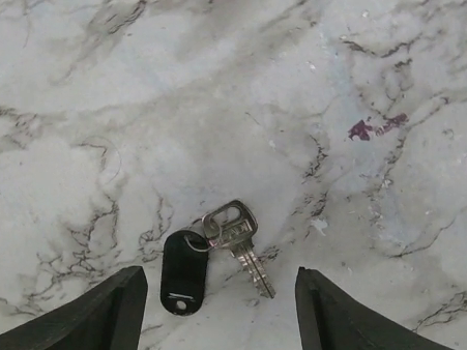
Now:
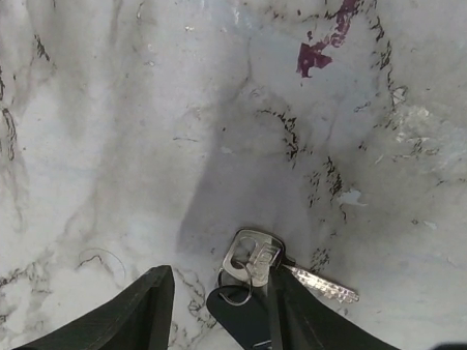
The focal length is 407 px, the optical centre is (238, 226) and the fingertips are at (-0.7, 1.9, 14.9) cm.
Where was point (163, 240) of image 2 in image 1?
[173, 171]
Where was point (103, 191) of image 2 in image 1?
[160, 106]
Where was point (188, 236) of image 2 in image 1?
[194, 181]
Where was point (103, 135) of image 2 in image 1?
[199, 73]
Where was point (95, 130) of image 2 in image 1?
[197, 66]
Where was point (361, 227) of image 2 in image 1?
[311, 248]
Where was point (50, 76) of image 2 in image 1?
[200, 12]
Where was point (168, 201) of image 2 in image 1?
[203, 147]
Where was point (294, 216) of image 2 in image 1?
[277, 214]
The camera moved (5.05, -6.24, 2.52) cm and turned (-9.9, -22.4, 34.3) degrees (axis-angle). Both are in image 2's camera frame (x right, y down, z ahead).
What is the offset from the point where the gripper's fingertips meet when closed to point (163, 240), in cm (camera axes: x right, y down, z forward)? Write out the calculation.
Match in image 1: (173, 171)
Lens distortion: small
Corrected for the turn = (173, 171) rotated by (9.9, 22.4, -34.3) degrees = (283, 101)
Parallax in y = 101 - 240 = -139 px
Pixels from centre = 101 - 226 = -125 px
Depth = (focal length × move down - pixels from centre × move ahead) / parallax = (407 × (-6.24) - (-125) × 2.52) / (-139) = (-2539.68 - (-315)) / (-139) = -2224.68 / (-139) = 16.0 cm
Right of the camera = (x - centre x) × depth / focal length = (163 - 238) × 16.0 / 407 = -2.9 cm
Down from the camera = (y - centre y) × depth / focal length = (240 - 226) × 16.0 / 407 = 0.6 cm
Offset = (right, down, depth) - fingertips = (-2.9, 0.6, 16.0) - (-0.7, 1.9, 14.9) = (-2.2, -1.3, 1.1) cm
Between the fingers? no
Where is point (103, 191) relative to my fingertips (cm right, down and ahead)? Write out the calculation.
Match in image 1: (160, 106)
Lens distortion: small
Corrected for the turn = (160, 106) rotated by (9.9, 22.4, -34.3) degrees = (235, 55)
Parallax in y = 55 - 191 = -136 px
Pixels from centre = 55 - 226 = -171 px
Depth = (focal length × move down - pixels from centre × move ahead) / parallax = (407 × (-6.24) - (-171) × 2.52) / (-136) = (-2539.68 - (-430.92)) / (-136) = -2108.76 / (-136) = 15.5 cm
Right of the camera = (x - centre x) × depth / focal length = (103 - 238) × 15.5 / 407 = -5.1 cm
Down from the camera = (y - centre y) × depth / focal length = (191 - 226) × 15.5 / 407 = -1.3 cm
Offset = (right, down, depth) - fingertips = (-5.1, -1.3, 15.5) - (-0.7, 1.9, 14.9) = (-4.4, -3.2, 0.6) cm
Between the fingers? no
